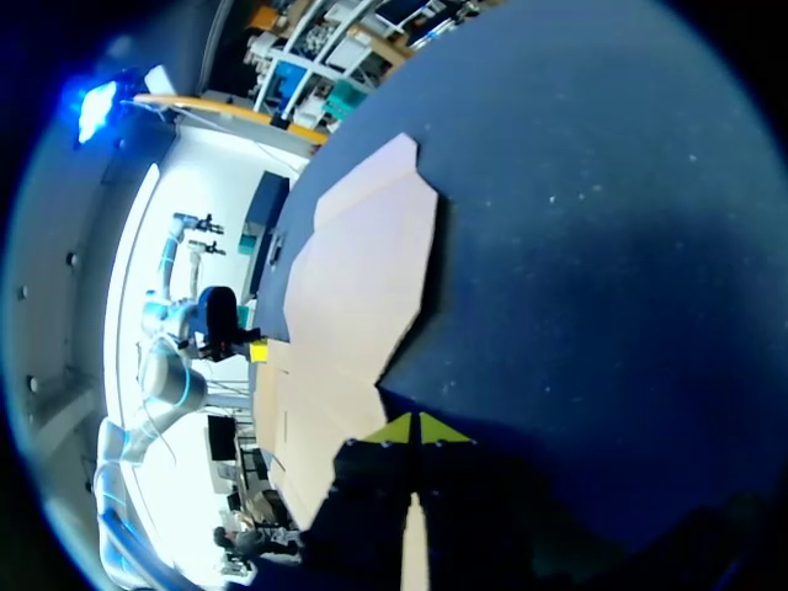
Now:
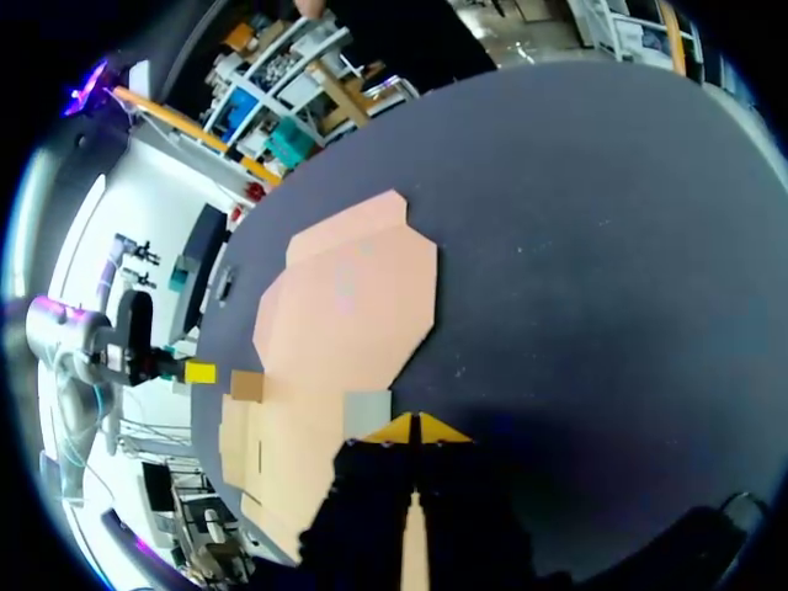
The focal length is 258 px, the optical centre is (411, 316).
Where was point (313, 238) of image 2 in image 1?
[334, 198]
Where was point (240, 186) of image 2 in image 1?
[305, 149]
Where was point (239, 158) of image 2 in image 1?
[286, 126]
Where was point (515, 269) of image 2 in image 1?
[544, 228]
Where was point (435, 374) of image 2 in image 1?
[419, 380]
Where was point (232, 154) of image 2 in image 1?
[278, 124]
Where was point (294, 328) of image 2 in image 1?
[312, 298]
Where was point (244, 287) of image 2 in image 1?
[286, 252]
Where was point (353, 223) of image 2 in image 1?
[366, 178]
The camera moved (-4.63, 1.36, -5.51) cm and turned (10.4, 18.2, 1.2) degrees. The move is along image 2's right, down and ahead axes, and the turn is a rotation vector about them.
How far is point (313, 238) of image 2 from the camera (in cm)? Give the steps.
Match in image 1: (334, 198)
Lens distortion: too large to triangulate
Depth by eye ≈ 28.6 cm
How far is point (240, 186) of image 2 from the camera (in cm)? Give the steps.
Match in image 1: (305, 149)
Lens distortion: too large to triangulate
Depth by eye ≈ 256.0 cm
